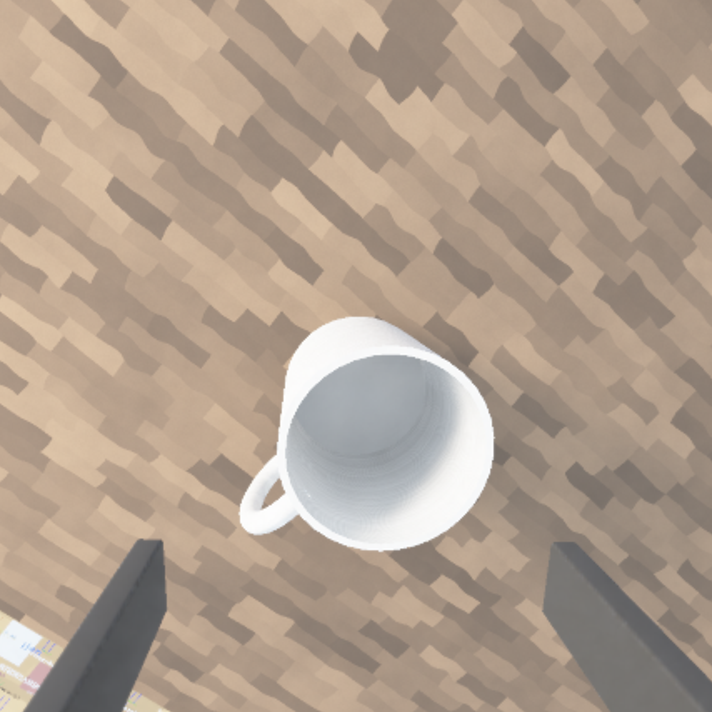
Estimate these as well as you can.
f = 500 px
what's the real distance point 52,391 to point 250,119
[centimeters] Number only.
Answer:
18.0
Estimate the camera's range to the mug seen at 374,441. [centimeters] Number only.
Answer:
29.1
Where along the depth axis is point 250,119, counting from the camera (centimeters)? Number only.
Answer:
25.8
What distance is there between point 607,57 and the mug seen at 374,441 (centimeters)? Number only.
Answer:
22.9
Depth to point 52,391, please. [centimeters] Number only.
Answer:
27.0
